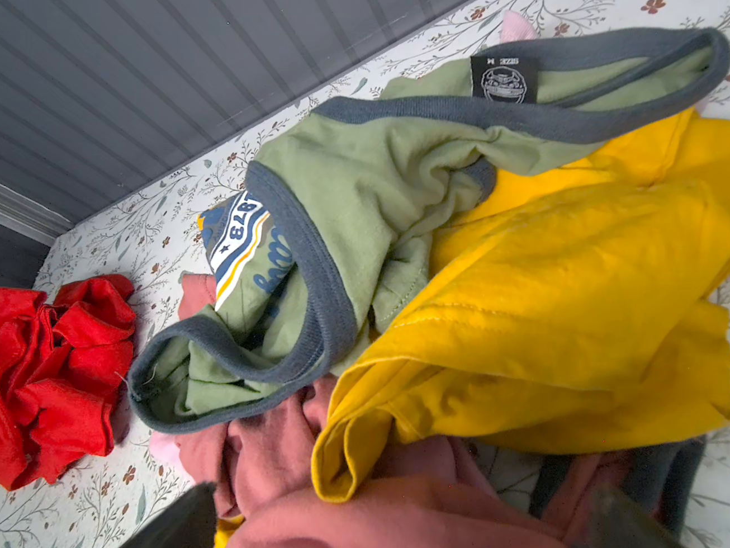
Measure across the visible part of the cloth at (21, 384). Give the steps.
Actual size ≈ 20.9 cm
Edges: (12, 289), (32, 482)
Apparent size = √((32 - 12)² + (482 - 289)²) = 194 px
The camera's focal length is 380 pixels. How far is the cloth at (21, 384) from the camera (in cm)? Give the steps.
Depth = focal length · actual size / apparent size = 380 · 20.9 / 194 = 40.9 cm
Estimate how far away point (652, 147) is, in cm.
21.5
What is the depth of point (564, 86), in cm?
21.6
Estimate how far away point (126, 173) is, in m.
0.681
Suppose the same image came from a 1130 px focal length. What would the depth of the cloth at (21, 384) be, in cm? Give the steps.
Depth = focal length · actual size / apparent size = 1130 · 20.9 / 194 = 121.7 cm
